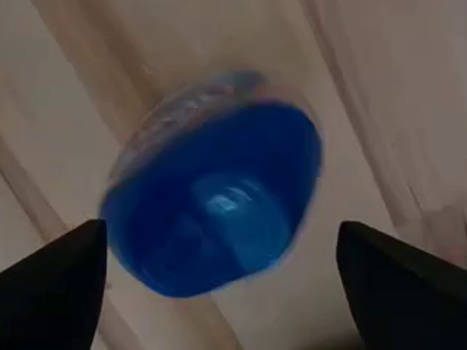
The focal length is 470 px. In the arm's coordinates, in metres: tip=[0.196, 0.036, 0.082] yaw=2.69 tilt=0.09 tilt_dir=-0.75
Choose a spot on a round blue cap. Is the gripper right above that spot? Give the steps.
Round blue cap: pixel (216, 200)
Where the gripper would land: (233, 235)
Error right in the picture ≈ -0.004 m
Error up in the picture ≈ 0.009 m
Picture right, in the arm's axes = (cos(yaw), sin(yaw)) = (cos(2.69), sin(2.69)) = (-0.900, 0.436)
Picture up, in the arm's axes = (-sin(yaw), cos(yaw)) = (-0.436, -0.900)
Move = error right × picture right + error up × picture up = -0.004 × (-0.900, 0.436) + 0.009 × (-0.436, -0.900) = (0.000, -0.010) m
Target = tip + move = (0.196, 0.036) + (0.000, -0.010) = (0.196, 0.026) m
Distance to move = √(0.000² + (-0.010)²) = 0.010 m
Lined up (within 0.02 m)? 0.010 < 0.02, so yes
